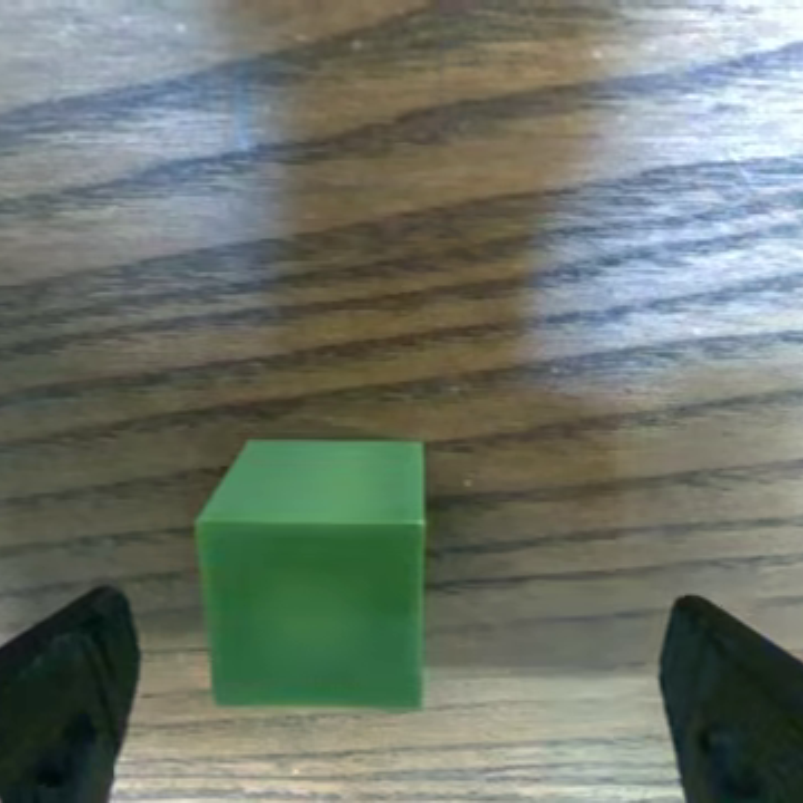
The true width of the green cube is 1.0 inches.
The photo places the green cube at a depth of 3.3 inches.
